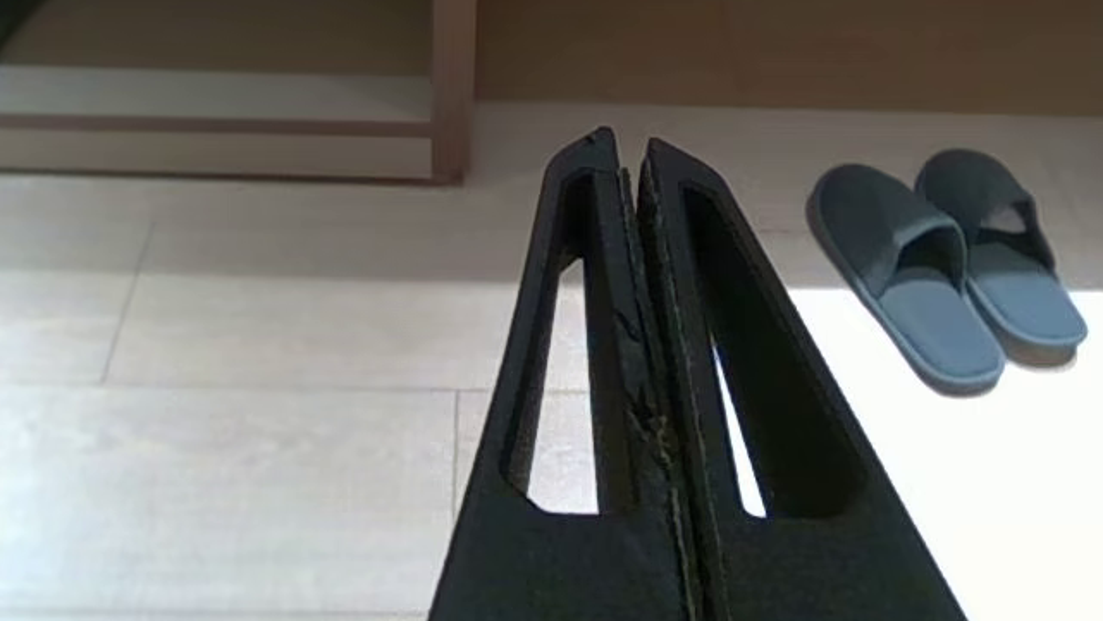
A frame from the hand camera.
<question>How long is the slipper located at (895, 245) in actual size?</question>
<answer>255 millimetres.</answer>
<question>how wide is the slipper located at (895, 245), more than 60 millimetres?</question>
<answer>Yes.</answer>
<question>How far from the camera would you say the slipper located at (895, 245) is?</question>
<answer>990 millimetres.</answer>
